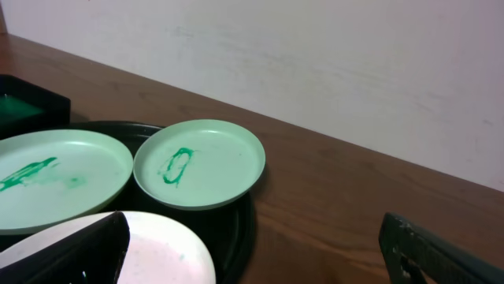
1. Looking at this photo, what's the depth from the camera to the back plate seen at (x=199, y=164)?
roughly 37.8cm
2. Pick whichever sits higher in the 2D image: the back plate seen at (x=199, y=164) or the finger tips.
the back plate seen at (x=199, y=164)
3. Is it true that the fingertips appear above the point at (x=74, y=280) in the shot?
yes
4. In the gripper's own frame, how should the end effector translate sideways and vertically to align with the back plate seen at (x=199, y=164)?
left 7.6cm, then down 11.7cm
